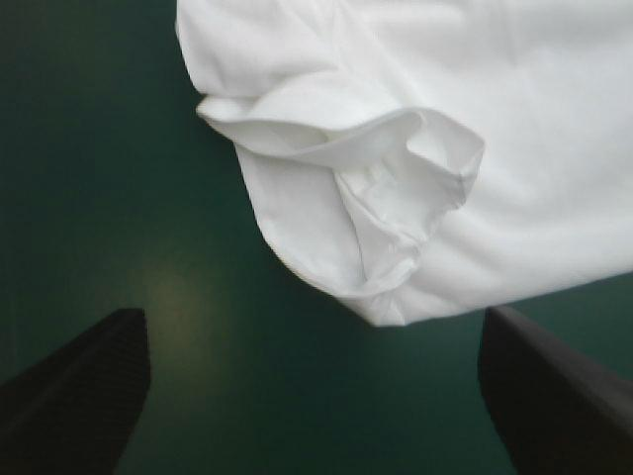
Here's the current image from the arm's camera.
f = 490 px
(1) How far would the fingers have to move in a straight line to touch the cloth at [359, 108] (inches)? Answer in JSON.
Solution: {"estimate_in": 5.9}
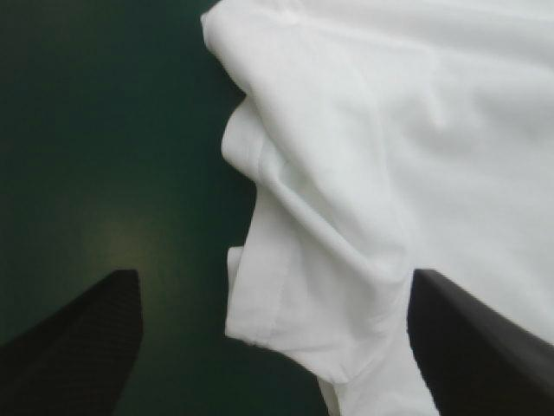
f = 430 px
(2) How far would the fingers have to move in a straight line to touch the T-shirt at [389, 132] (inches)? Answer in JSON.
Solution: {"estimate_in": 5.1}
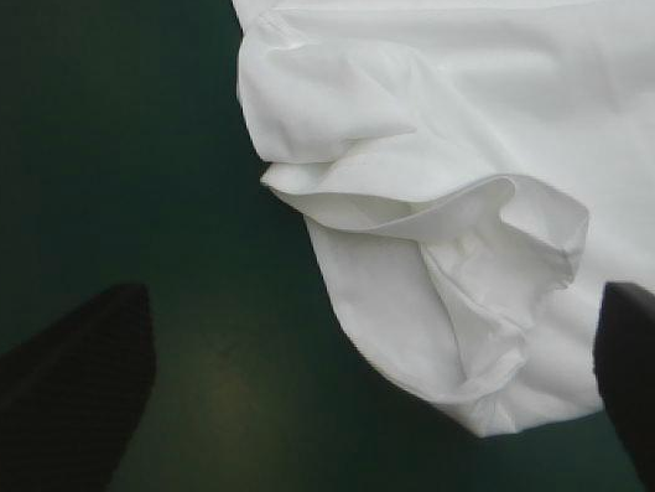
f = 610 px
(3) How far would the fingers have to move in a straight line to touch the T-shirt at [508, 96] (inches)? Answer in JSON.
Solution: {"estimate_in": 8.0}
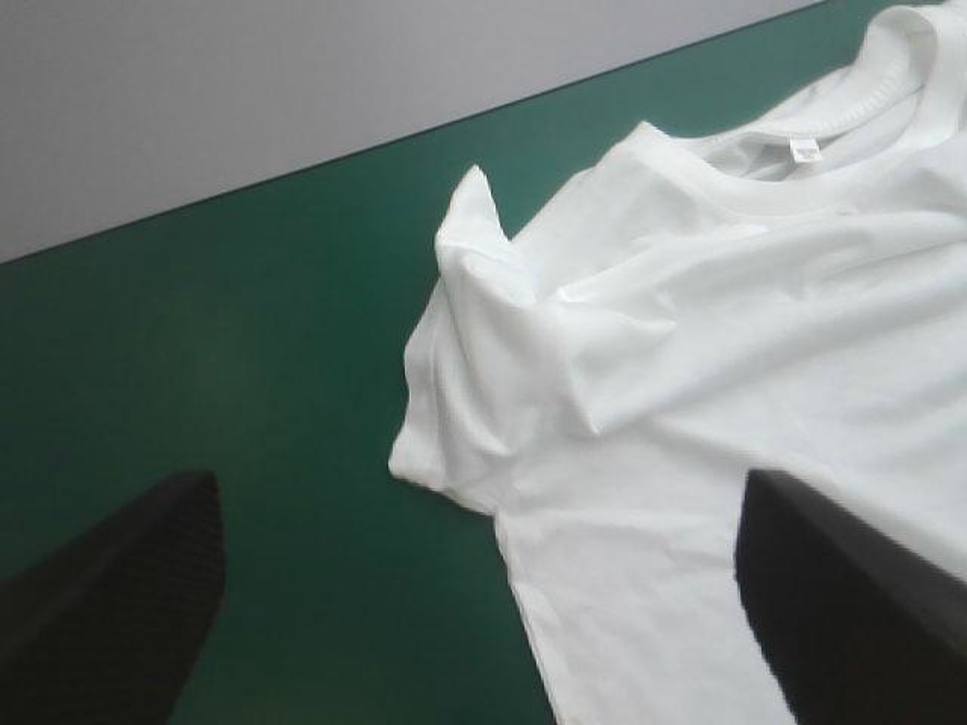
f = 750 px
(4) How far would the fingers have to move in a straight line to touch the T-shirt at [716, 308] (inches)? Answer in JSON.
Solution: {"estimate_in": 12.0}
